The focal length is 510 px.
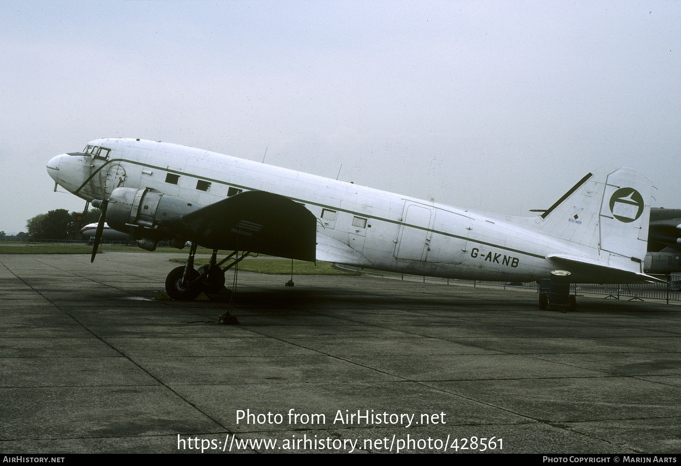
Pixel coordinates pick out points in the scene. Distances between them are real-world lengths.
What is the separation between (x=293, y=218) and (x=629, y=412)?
847cm

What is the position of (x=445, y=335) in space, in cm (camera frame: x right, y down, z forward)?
(209, 203, 1021)

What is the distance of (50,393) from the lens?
5145 millimetres

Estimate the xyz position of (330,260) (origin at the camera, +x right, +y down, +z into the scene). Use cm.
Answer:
(-29, 81, 1534)

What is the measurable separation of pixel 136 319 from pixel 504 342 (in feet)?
24.0

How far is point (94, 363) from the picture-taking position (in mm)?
6531

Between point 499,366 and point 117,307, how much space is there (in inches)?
359

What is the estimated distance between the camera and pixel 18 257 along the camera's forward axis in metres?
38.0

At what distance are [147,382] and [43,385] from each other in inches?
40.3

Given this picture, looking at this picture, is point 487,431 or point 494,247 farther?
point 494,247

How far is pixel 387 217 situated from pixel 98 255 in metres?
38.7

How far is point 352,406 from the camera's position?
16.9 ft

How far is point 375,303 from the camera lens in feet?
53.0

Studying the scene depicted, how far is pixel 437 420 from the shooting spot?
4773mm

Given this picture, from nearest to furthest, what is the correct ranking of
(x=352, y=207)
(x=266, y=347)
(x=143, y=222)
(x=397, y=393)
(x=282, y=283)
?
1. (x=397, y=393)
2. (x=266, y=347)
3. (x=143, y=222)
4. (x=352, y=207)
5. (x=282, y=283)

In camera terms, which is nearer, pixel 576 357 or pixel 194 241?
pixel 576 357

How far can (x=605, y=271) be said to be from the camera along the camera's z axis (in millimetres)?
15375

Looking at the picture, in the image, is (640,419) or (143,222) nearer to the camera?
(640,419)

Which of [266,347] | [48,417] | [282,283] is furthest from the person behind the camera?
[282,283]

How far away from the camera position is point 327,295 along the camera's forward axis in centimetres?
1866

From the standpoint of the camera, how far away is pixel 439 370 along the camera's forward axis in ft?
22.8

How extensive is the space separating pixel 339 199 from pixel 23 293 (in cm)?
957

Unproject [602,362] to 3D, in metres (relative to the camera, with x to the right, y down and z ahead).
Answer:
(4.03, 1.99, 7.91)
